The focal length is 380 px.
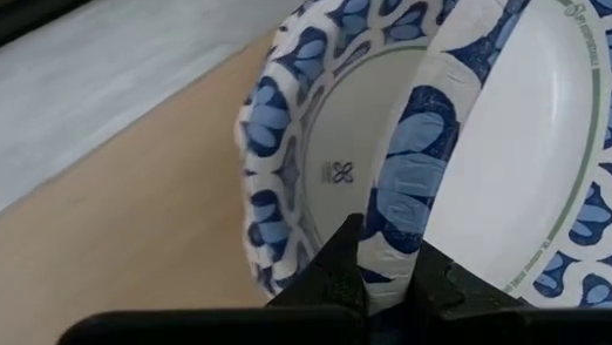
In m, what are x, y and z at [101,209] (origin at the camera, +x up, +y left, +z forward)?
(-0.016, 0.089, 0.173)

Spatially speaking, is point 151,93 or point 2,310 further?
point 151,93

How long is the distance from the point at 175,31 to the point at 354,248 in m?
0.298

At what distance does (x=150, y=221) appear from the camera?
0.179 metres

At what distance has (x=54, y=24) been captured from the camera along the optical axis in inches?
11.58

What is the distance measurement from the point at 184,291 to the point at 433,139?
6.07 inches

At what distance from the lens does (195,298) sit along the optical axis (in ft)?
0.607

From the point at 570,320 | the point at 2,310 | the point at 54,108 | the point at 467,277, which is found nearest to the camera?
the point at 570,320

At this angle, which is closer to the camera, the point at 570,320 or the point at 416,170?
the point at 570,320

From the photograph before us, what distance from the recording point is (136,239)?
0.582ft

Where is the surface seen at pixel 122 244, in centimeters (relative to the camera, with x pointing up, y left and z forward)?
(-3.2, 8.1, 17.6)

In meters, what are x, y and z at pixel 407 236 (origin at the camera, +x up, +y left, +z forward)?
(-0.012, -0.019, 0.070)

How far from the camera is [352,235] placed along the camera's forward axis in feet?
0.295

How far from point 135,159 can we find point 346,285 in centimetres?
14.1

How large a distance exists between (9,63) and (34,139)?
0.181ft

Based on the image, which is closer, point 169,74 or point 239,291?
point 239,291

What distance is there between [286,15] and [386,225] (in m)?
0.321

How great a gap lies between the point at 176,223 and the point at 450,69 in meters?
0.150

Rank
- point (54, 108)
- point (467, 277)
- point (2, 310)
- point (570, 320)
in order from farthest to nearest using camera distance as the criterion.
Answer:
point (54, 108), point (2, 310), point (467, 277), point (570, 320)

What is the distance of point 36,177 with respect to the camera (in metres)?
0.293

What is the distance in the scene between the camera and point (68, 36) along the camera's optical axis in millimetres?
297

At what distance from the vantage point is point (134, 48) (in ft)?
1.020

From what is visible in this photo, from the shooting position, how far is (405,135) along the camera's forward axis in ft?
0.225
